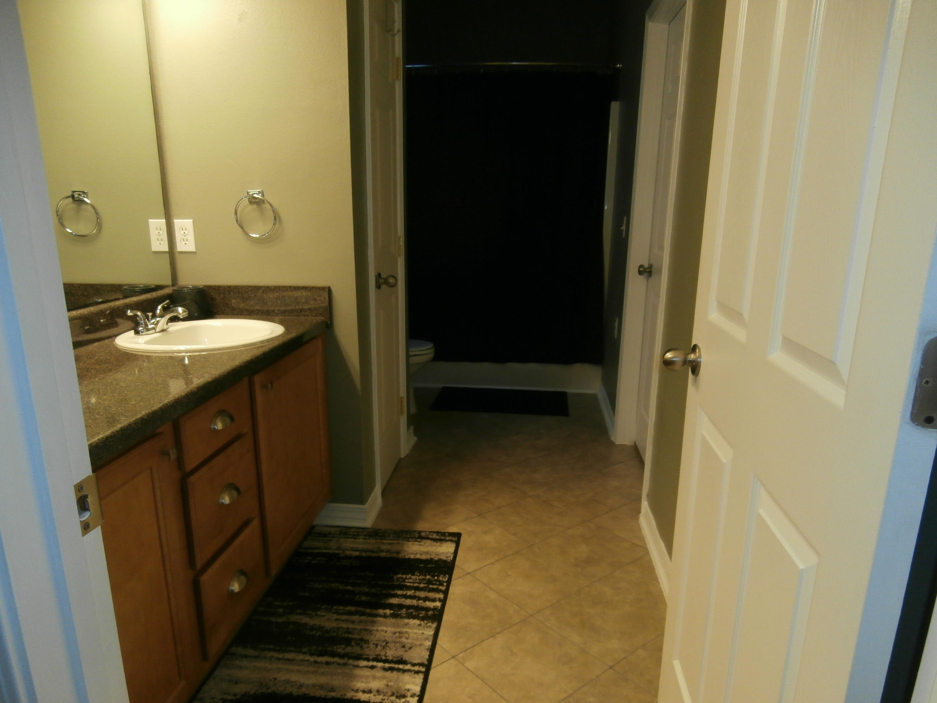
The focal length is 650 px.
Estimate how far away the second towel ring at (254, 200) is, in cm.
227.9
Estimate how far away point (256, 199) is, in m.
2.246
